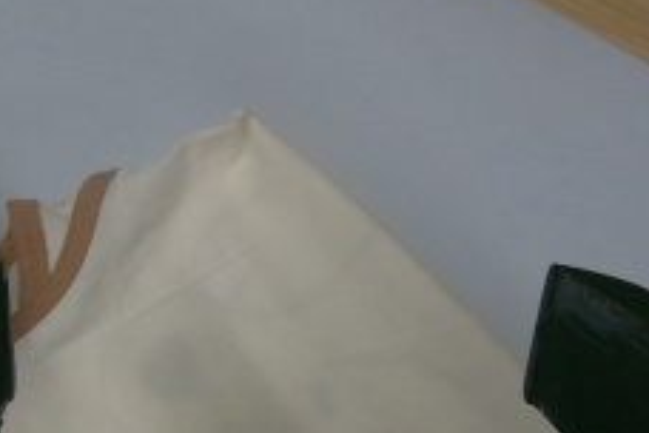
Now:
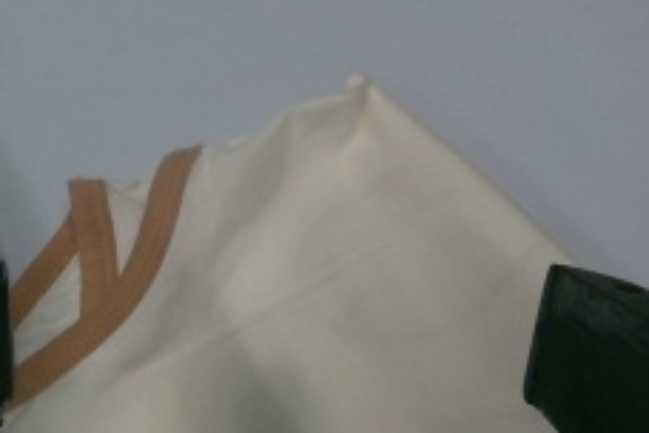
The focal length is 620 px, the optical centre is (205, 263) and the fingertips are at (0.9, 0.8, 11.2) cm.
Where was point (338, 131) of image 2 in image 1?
[227, 153]
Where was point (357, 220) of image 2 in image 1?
[241, 223]
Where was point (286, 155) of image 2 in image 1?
[185, 174]
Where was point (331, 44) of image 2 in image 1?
[220, 84]
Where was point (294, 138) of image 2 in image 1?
[192, 160]
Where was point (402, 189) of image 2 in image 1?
[278, 198]
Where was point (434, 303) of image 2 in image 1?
[300, 284]
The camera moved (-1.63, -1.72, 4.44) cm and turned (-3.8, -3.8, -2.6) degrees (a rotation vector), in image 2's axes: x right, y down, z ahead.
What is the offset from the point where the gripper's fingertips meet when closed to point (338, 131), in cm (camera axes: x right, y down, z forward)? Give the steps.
Match in image 1: (227, 153)
Lens distortion: small
Without the rotation = (227, 153) rotated by (3.8, 3.8, 2.6) degrees = (275, 111)
Shift in x = 275 - 338 = -63 px
Pixels from centre = 275 - 205 = 70 px
Depth = (focal length · move right - pixels from centre · move ahead) / shift = (620 · (-1.63) - 70 · 4.44) / (-63) = (-1010.6 - 310.8) / (-63) = -1321.4 / (-63) = 21.0 cm
Right of the camera = (x - centre x) · depth / focal length = (338 - 205) · 21.0 / 620 = 4.5 cm
Down from the camera = (y - centre y) · depth / focal length = (131 - 263) · 21.0 / 620 = -4.5 cm
Offset = (right, down, depth) - fingertips = (4.5, -4.5, 21.0) - (0.9, 0.8, 11.2) = (3.6, -5.3, 9.8) cm
Between the fingers? no
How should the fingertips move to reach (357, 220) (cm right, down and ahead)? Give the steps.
Match in image 1: (241, 223)
Lens distortion: small
Without the rotation = (241, 223) rotated by (3.8, 3.8, 2.6) degrees = (286, 184)
Shift in x = 286 - 357 = -71 px
Pixels from centre = 286 - 205 = 81 px
Depth = (focal length · move right - pixels from centre · move ahead) / shift = (620 · (-1.63) - 81 · 4.44) / (-71) = (-1010.6 - 359.64) / (-71) = -1370.24 / (-71) = 19.3 cm
Right of the camera = (x - centre x) · depth / focal length = (357 - 205) · 19.3 / 620 = 4.7 cm
Down from the camera = (y - centre y) · depth / focal length = (220 - 263) · 19.3 / 620 = -1.3 cm
Offset = (right, down, depth) - fingertips = (4.7, -1.3, 19.3) - (0.9, 0.8, 11.2) = (3.8, -2.1, 8.1) cm
Between the fingers? no
